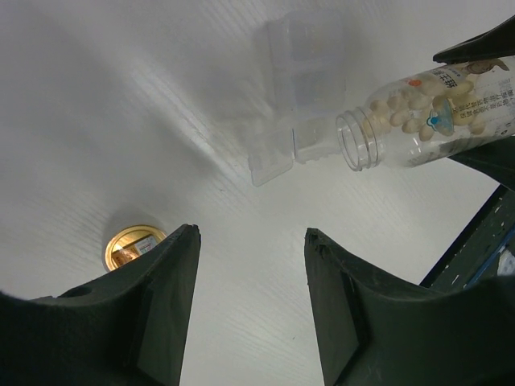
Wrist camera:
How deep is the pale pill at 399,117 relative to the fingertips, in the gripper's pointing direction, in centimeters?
Approx. 5cm.
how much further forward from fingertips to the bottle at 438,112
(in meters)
0.05m in the pointing direction.
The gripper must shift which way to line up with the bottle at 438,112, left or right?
From what I can see, right.
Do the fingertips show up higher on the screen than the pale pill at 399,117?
No.
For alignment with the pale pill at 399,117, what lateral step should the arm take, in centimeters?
8cm to the right to line up with the pale pill at 399,117.
